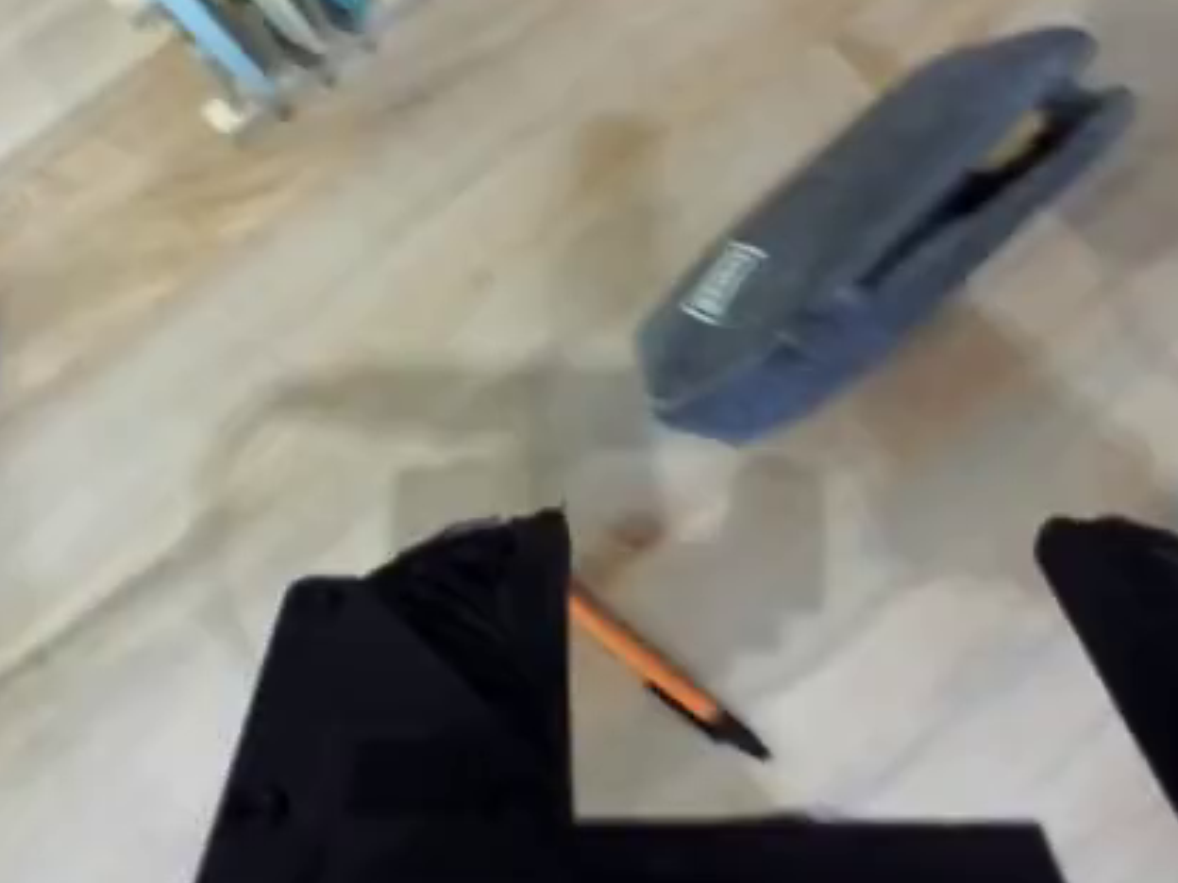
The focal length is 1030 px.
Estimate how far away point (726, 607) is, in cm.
47.6
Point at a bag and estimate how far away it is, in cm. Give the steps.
Pixel: (893, 224)
Edges: (661, 420), (1094, 42)
Size in the image = √((1094 − 661)² + (420 − 42)²) = 575 px
Physical size ≈ 22.7 cm
Depth = focal length × physical size / size in the image = 1030 × 22.7 / 575 = 40.7 cm
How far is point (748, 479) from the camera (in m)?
0.479
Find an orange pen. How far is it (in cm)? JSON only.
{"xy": [664, 683], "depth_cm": 46.4}
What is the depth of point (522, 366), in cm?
47.3
